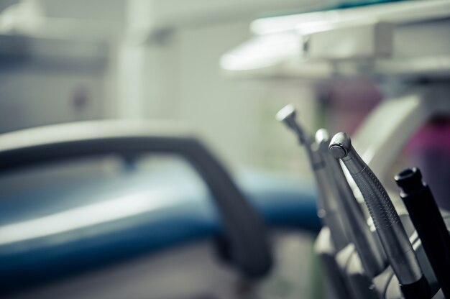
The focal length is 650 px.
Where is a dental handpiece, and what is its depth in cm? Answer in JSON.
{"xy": [353, 212], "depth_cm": 46.8}
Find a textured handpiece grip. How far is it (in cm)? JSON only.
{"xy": [376, 199], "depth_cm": 40.7}
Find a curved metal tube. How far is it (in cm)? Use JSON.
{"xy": [379, 212], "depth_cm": 41.2}
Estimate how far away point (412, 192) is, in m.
0.405
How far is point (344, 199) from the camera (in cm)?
47.2
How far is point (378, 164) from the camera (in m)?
0.586
